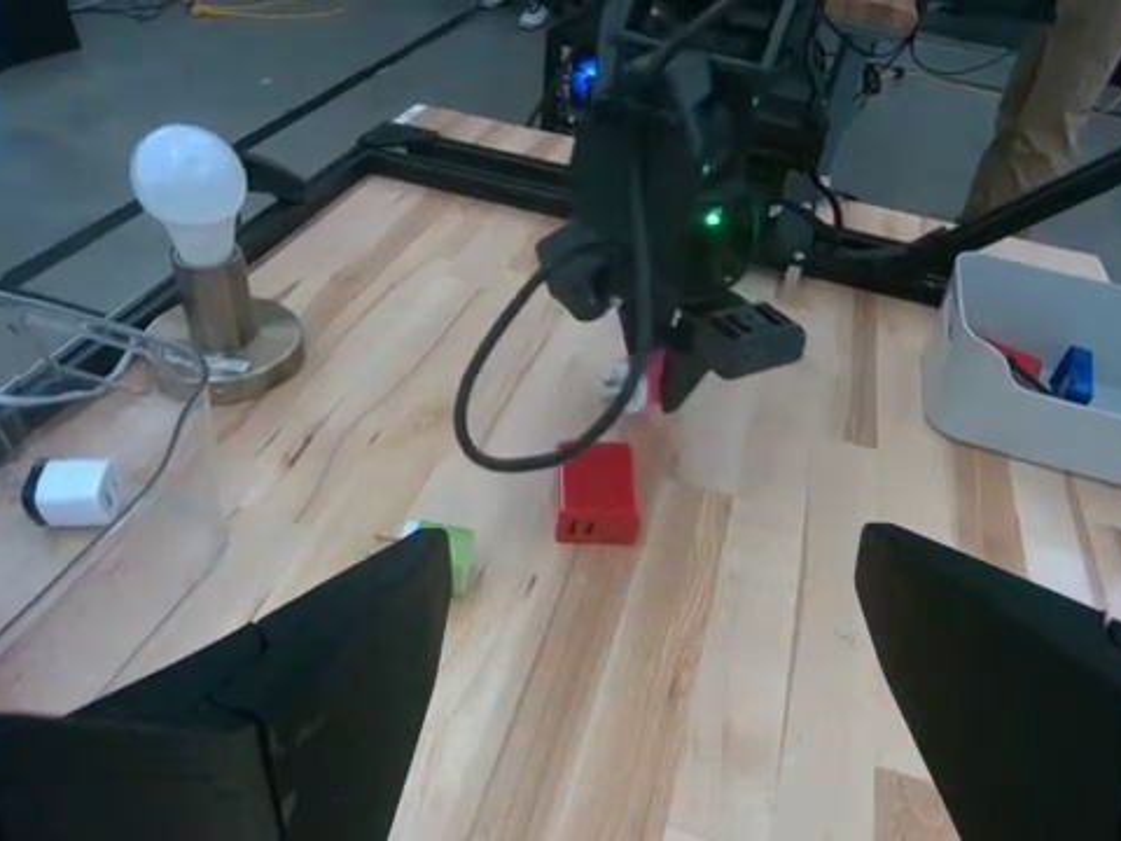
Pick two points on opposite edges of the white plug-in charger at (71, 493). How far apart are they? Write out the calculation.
Physical size: about 3.5 cm
Edges: (71, 459), (71, 526)
Size in pixels = 526 - 459 = 67 px
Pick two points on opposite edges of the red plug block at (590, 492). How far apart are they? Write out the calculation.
Physical size: about 4.2 cm
Edges: (559, 492), (634, 492)
Size in pixels = 634 - 559 = 75 px
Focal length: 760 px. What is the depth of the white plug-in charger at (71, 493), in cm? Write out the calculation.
Depth = focal length * physical size / size in pixels = 760 * 3.5 / 67 = 39.7 cm
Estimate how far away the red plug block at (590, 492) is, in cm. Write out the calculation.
Depth = focal length * physical size / size in pixels = 760 * 4.2 / 75 = 42.6 cm
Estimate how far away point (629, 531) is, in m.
0.429
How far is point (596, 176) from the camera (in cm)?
33.4
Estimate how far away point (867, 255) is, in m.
0.686
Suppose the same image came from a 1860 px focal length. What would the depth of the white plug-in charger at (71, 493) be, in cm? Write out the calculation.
Depth = focal length * physical size / size in pixels = 1860 * 3.5 / 67 = 97.2 cm
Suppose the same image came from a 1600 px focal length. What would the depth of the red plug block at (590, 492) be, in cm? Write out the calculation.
Depth = focal length * physical size / size in pixels = 1600 * 4.2 / 75 = 89.6 cm
